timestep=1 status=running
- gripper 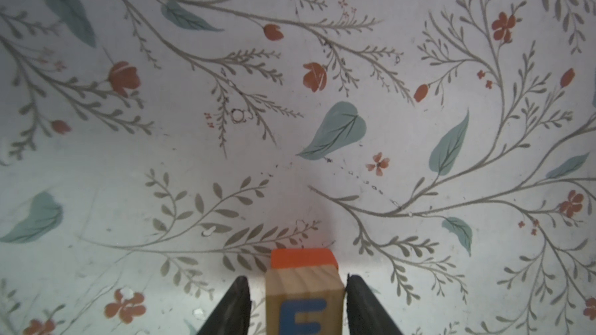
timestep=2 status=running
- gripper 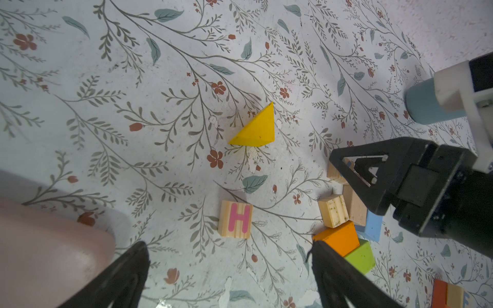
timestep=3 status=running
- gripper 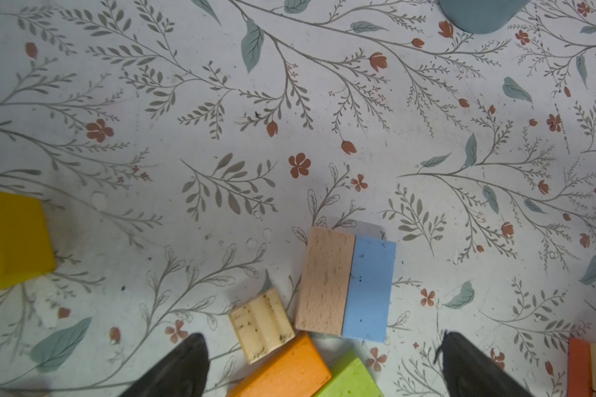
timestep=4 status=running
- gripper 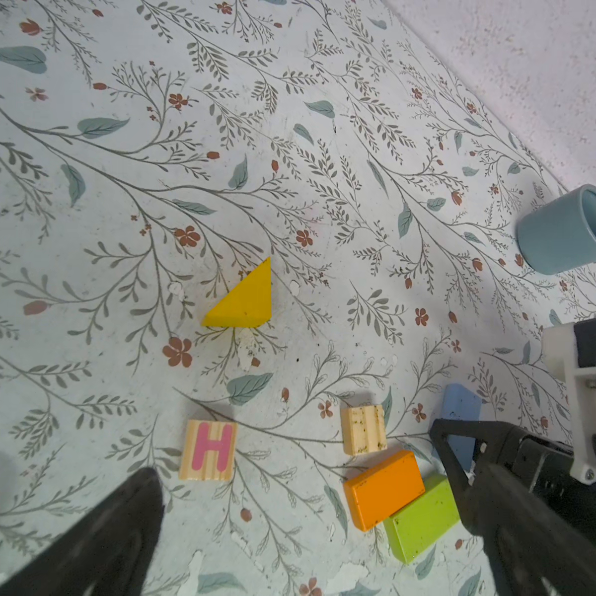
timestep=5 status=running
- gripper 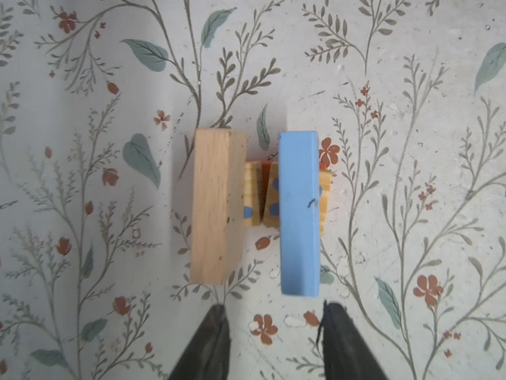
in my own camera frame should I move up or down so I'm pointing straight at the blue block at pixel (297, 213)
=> up
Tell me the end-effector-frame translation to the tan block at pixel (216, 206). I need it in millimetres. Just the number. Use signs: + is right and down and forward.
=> (-25, -13, 39)
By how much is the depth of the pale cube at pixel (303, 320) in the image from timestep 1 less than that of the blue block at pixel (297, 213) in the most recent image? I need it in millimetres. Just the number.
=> 35
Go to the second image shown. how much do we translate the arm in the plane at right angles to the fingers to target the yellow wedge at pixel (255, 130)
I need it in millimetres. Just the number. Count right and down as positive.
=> (24, -30)
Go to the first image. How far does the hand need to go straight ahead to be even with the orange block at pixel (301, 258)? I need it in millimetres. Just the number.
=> 11
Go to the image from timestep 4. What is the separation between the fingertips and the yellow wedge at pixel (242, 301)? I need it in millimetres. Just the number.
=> 136
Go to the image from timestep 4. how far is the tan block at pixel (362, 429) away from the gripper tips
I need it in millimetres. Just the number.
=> 153
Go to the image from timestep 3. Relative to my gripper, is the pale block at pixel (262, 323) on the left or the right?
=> left
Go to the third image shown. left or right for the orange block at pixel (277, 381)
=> left
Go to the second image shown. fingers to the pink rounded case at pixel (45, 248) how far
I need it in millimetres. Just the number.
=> 112
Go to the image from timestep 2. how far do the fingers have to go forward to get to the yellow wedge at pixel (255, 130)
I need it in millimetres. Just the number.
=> 98
